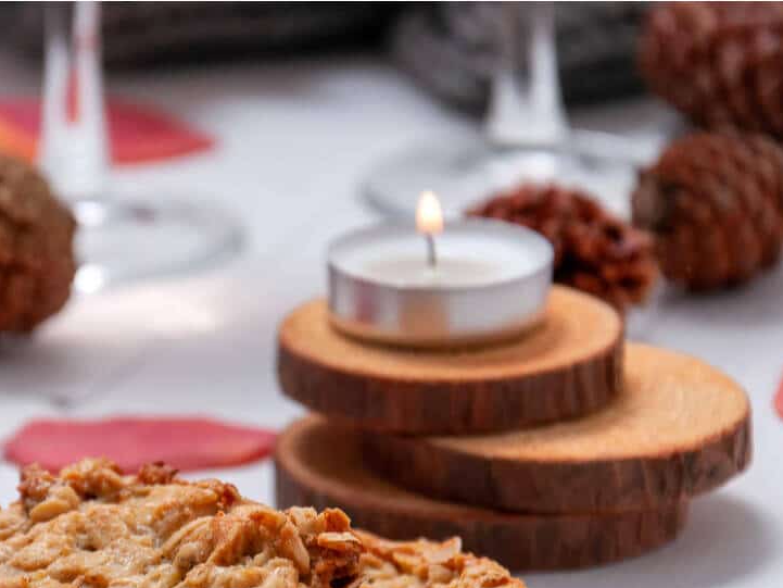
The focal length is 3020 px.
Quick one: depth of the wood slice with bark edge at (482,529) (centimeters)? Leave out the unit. 50.0
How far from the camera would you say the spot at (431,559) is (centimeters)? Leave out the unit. 47.2
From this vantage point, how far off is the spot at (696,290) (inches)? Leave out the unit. 24.9
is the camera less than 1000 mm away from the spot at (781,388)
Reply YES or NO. YES
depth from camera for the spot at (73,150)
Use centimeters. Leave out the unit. 69.0
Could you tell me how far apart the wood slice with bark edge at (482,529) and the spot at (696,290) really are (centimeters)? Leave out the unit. 15.2
